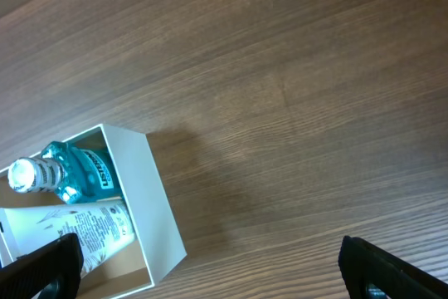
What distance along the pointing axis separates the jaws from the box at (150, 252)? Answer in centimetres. The axial distance from the jaws to the box at (150, 252) is 14.5 cm.
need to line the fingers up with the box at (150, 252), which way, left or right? Compared with the jaws, the box at (150, 252) is off to the left.
